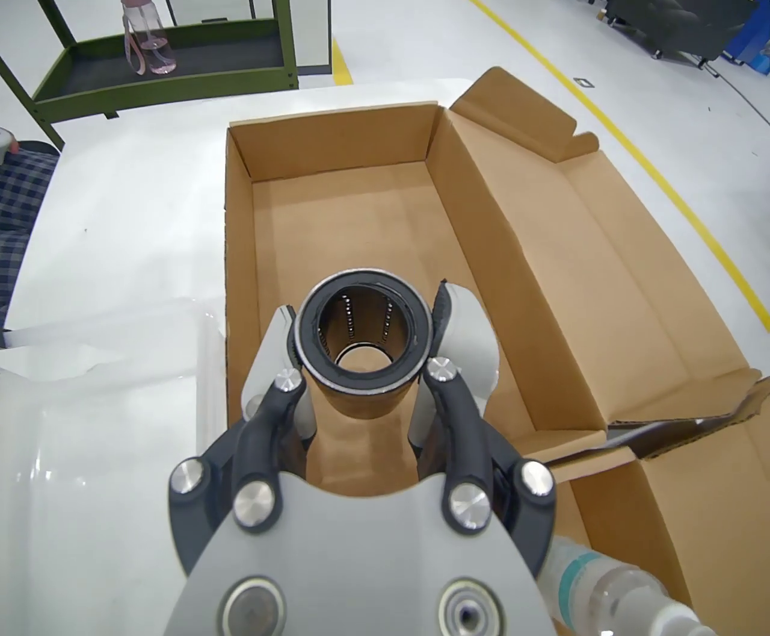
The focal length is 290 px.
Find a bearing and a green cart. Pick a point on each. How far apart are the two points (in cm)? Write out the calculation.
Bearing: pixel (361, 380), depth ≈ 9.7 cm
Green cart: pixel (180, 87), depth ≈ 66.6 cm
Difference in the image plane ≈ 71.9 cm
Depth difference = 66.6 - 9.7 = 56.9 cm
Distance = sqrt(difference in the image plane^2 + depth difference^2) = sqrt(71.9^2 + 56.9^2) = 91.7 cm
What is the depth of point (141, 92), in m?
0.653
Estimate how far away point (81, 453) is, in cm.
20.7
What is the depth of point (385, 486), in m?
0.200
